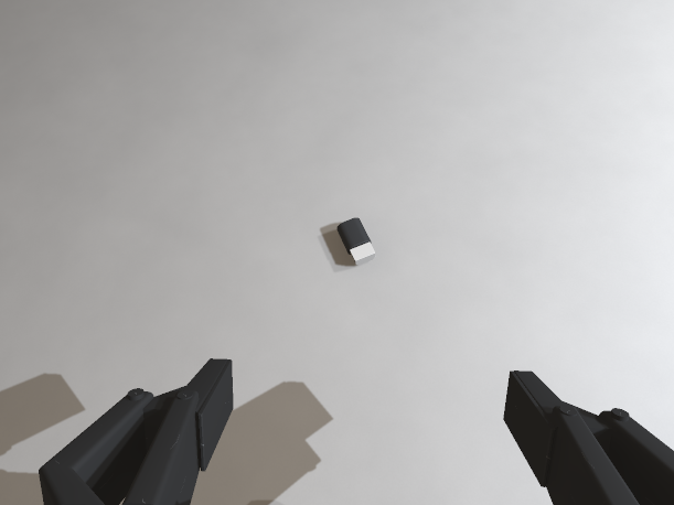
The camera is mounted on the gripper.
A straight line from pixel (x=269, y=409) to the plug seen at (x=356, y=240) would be eleven centimetres long.
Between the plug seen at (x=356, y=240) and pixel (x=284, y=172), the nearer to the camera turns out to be the plug seen at (x=356, y=240).
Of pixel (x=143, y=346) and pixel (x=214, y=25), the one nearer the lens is pixel (x=143, y=346).
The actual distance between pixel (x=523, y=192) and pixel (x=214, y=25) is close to twenty-nine centimetres.
